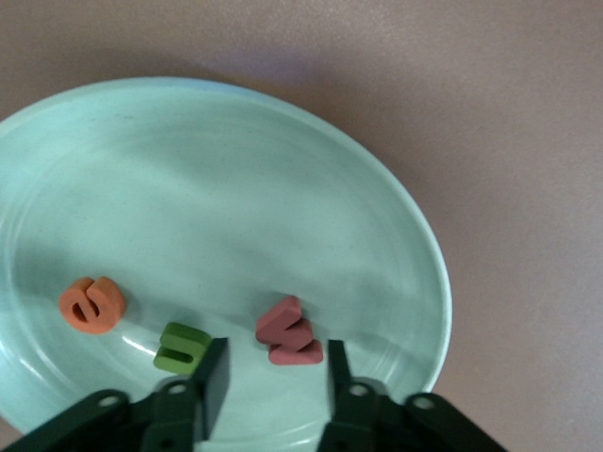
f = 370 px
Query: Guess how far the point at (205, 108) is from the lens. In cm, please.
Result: ~11.5 cm.
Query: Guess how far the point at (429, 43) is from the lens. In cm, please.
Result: ~12.4 cm.
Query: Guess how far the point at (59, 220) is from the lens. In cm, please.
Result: ~14.4 cm.
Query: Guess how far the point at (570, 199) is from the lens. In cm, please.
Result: ~14.7 cm.
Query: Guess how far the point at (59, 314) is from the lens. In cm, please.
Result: ~16.3 cm.
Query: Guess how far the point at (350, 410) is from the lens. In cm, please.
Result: ~10.5 cm.
